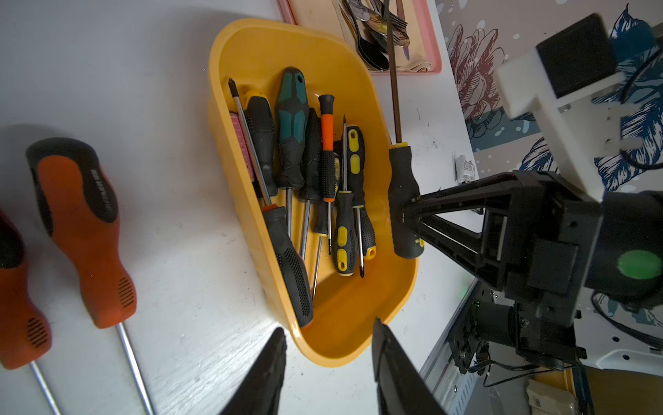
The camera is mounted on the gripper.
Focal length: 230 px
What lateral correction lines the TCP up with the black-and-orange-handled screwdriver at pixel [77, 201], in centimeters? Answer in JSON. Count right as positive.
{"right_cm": -13.1}
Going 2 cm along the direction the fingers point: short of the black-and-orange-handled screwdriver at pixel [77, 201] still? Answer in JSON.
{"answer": true}
